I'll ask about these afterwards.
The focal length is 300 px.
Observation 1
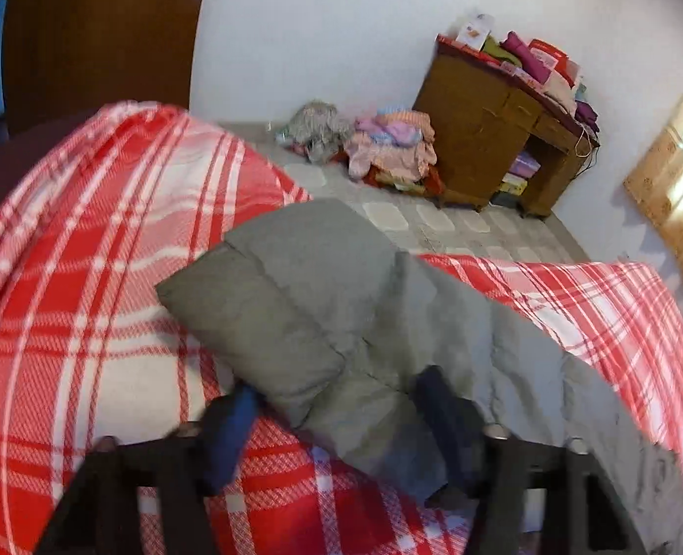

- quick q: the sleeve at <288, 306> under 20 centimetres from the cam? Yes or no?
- Yes.
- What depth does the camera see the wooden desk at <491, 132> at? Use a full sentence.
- From where the picture was taken, the wooden desk at <491, 132> is about 116.2 centimetres away.
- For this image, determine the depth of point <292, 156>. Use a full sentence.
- Relative to the camera, point <292, 156> sits at a depth of 139.5 centimetres.
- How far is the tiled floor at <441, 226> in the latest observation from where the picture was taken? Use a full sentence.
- Relative to the camera, the tiled floor at <441, 226> in the latest observation sits at a depth of 137.9 centimetres.
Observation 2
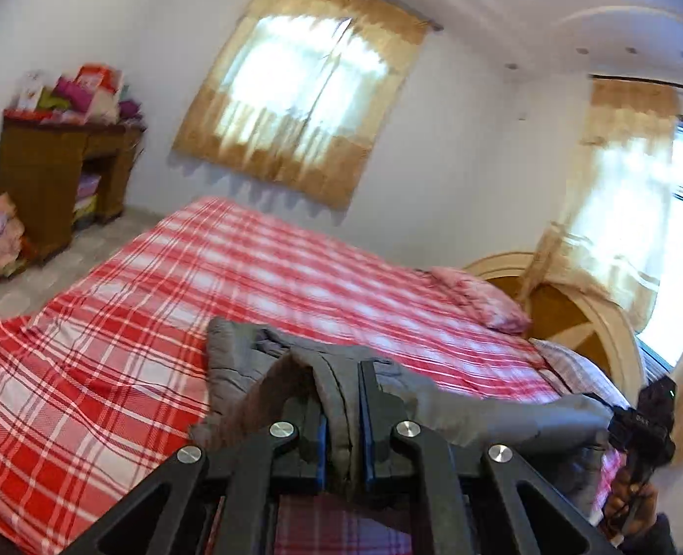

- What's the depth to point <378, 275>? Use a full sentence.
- Point <378, 275> lies at roughly 139.7 centimetres from the camera.
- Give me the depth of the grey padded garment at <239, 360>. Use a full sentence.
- The depth of the grey padded garment at <239, 360> is 39.7 centimetres.
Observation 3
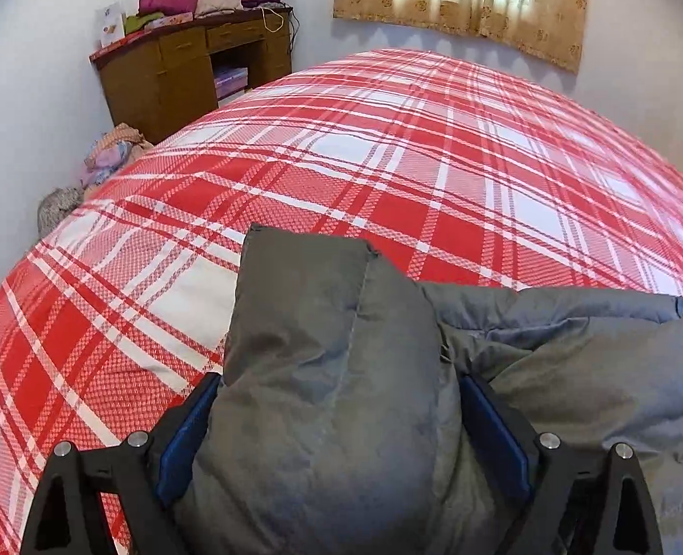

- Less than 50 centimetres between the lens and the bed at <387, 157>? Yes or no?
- Yes.
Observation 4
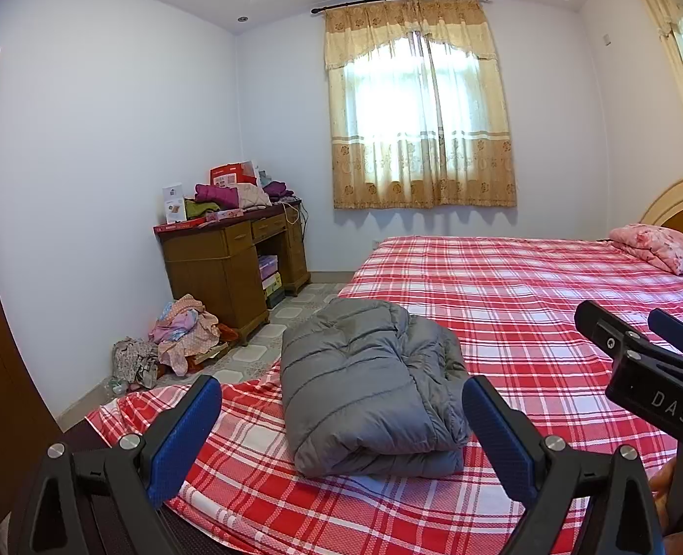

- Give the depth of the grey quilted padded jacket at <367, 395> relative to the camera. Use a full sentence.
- The camera's distance to the grey quilted padded jacket at <367, 395> comes out to 29.9 centimetres.
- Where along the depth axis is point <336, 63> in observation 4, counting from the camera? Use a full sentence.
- Along the camera's viewing axis, point <336, 63> in observation 4 is 214.4 centimetres out.
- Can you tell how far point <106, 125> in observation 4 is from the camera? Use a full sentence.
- The range from the camera to point <106, 125> in observation 4 is 124.0 centimetres.
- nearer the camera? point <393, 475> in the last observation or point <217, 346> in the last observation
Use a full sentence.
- Of the two, point <393, 475> in the last observation and point <217, 346> in the last observation, the one nearest the camera is point <393, 475> in the last observation.
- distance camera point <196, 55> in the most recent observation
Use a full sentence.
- Point <196, 55> in the most recent observation sits 185.6 centimetres from the camera.
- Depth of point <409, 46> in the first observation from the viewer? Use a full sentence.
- The camera's distance to point <409, 46> in the first observation comes out to 121.7 centimetres.
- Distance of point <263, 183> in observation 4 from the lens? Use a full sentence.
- From the lens, point <263, 183> in observation 4 is about 255.1 centimetres away.
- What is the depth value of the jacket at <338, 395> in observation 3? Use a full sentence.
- The jacket at <338, 395> in observation 3 appears at a camera distance of 8.2 centimetres.
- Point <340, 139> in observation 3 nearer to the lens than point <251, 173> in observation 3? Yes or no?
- No.
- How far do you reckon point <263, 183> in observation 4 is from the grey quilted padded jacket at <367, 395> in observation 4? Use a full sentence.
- The real-world distance between point <263, 183> in observation 4 and the grey quilted padded jacket at <367, 395> in observation 4 is approximately 255.6 centimetres.
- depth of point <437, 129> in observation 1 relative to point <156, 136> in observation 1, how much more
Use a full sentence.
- Taking point <156, 136> in observation 1 as the reference, point <437, 129> in observation 1 is farther away by 118.9 centimetres.
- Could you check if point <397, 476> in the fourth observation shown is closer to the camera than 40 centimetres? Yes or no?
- Yes.
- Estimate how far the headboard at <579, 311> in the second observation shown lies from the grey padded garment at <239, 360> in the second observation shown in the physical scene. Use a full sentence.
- The distance separating the grey padded garment at <239, 360> in the second observation shown and the headboard at <579, 311> in the second observation shown is roughly 167.8 centimetres.
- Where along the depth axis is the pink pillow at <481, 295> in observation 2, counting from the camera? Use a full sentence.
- The camera sees the pink pillow at <481, 295> in observation 2 at a depth of 149.3 centimetres.
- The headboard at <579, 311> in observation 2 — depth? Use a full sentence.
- Relative to the camera, the headboard at <579, 311> in observation 2 sits at a depth of 125.3 centimetres.
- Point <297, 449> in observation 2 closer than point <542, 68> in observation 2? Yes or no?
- Yes.
